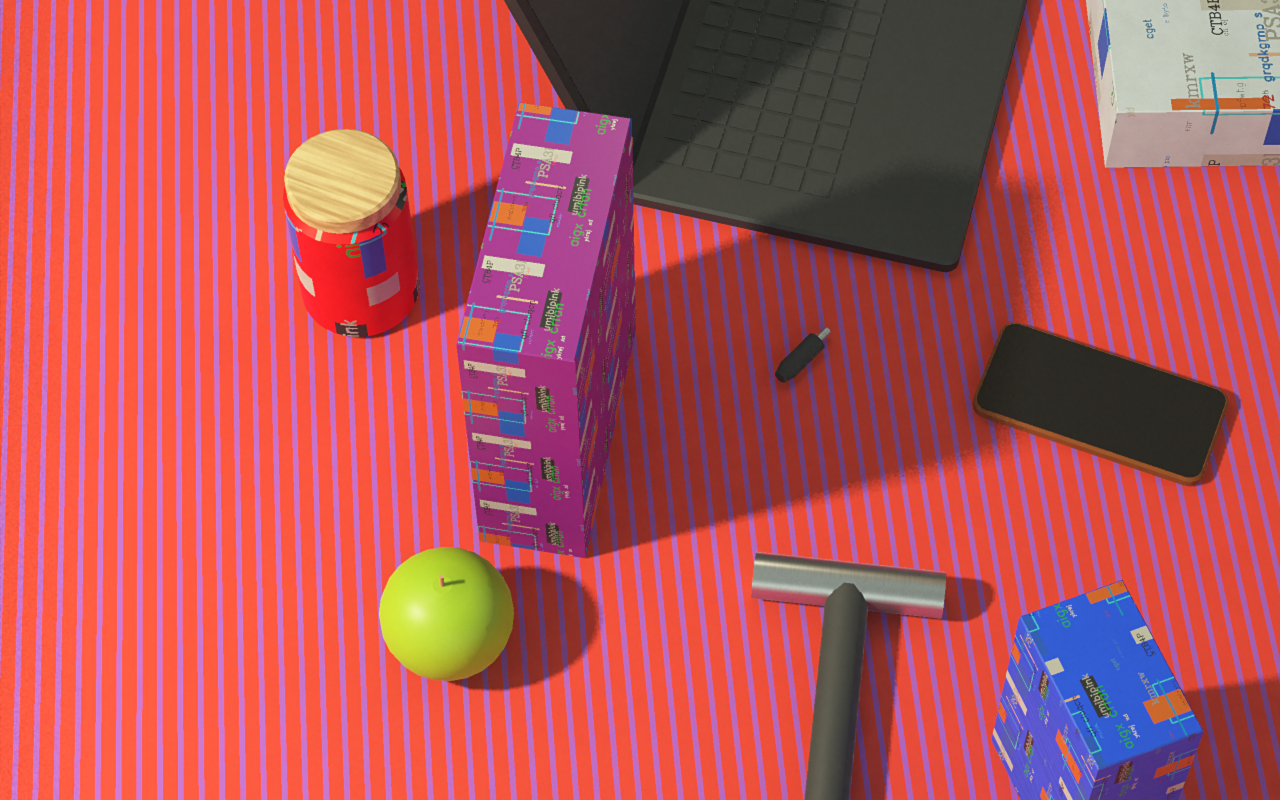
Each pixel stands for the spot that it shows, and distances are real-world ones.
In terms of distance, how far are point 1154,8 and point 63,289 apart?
0.707 m

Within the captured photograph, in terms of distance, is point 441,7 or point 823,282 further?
point 441,7

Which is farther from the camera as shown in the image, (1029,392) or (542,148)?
(1029,392)

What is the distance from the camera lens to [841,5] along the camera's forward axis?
74.51 inches

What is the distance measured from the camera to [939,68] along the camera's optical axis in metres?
1.865

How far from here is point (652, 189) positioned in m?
1.818

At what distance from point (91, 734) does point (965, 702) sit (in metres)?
0.496

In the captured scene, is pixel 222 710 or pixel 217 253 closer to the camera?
pixel 222 710

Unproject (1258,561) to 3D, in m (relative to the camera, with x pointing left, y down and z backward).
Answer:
(-0.361, 0.094, -1.691)

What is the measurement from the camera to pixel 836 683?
162.4 cm

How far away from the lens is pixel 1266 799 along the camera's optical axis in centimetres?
161.3

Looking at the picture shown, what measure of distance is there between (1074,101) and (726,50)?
0.227m

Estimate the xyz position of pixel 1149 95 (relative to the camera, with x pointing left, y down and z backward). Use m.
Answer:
(-0.316, -0.189, -1.794)

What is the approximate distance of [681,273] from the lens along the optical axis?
70.83 inches

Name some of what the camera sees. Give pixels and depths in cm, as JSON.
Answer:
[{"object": "phone", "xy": [1101, 403], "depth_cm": 173.8}, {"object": "hammer", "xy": [842, 643], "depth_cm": 163.7}]

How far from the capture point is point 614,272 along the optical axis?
1.621 m

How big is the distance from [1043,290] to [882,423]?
0.141 m

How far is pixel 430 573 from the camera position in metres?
1.614
